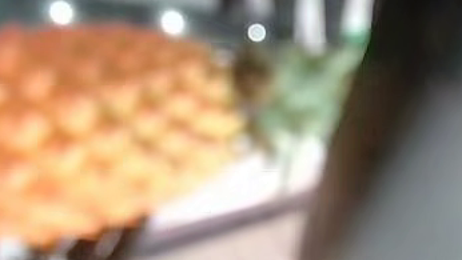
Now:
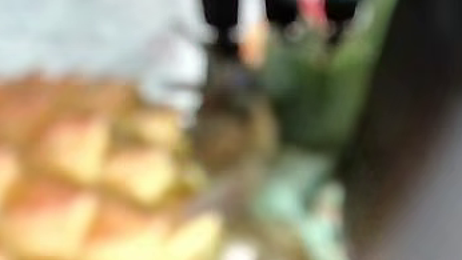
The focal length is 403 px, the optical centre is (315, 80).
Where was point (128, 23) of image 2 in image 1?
out of view
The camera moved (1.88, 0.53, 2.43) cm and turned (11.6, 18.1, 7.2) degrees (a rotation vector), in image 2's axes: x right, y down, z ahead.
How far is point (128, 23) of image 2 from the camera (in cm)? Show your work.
Same point in image 1: out of view, so can't triangulate
Estimated depth ≈ 67.5 cm
